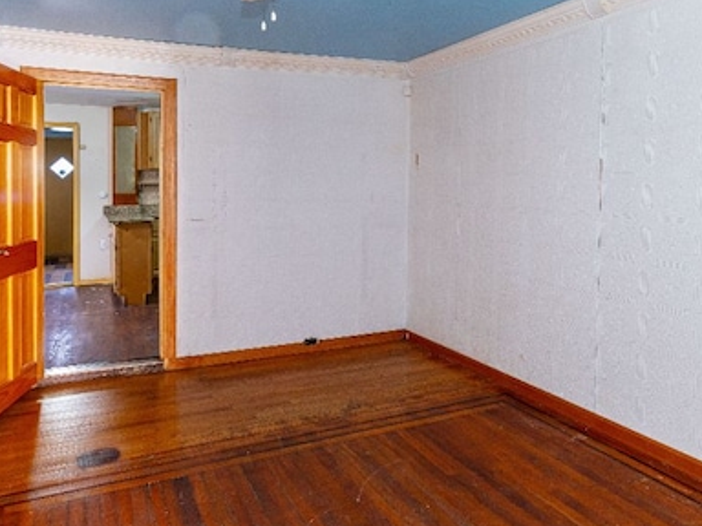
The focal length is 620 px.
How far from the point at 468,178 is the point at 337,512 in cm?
269

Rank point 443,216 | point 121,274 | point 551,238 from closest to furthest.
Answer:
1. point 551,238
2. point 443,216
3. point 121,274

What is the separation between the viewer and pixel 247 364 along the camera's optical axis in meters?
4.88

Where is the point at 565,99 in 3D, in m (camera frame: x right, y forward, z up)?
(1.27, 3.55, 0.97)

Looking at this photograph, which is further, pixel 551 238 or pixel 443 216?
pixel 443 216

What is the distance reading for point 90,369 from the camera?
4.64 m

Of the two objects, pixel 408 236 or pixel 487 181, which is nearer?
pixel 487 181

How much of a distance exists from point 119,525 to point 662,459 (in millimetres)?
2505

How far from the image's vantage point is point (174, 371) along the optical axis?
15.4ft

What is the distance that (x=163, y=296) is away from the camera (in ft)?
15.4

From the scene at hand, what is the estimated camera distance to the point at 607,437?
10.9ft

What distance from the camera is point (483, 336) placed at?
4467 millimetres

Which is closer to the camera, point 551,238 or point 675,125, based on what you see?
point 675,125

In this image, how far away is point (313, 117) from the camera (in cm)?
502

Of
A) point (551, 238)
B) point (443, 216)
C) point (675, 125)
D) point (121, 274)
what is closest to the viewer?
point (675, 125)

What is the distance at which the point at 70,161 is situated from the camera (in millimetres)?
10938

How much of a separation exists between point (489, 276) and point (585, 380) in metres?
1.12

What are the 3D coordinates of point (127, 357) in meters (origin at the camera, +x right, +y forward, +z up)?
(-1.75, 5.01, -0.73)

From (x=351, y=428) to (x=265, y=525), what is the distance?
104 cm

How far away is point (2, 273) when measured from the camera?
3.54m

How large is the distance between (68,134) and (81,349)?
22.0 feet

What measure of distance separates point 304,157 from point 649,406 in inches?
124

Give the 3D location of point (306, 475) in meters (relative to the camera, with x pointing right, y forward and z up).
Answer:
(-0.21, 3.00, -1.01)
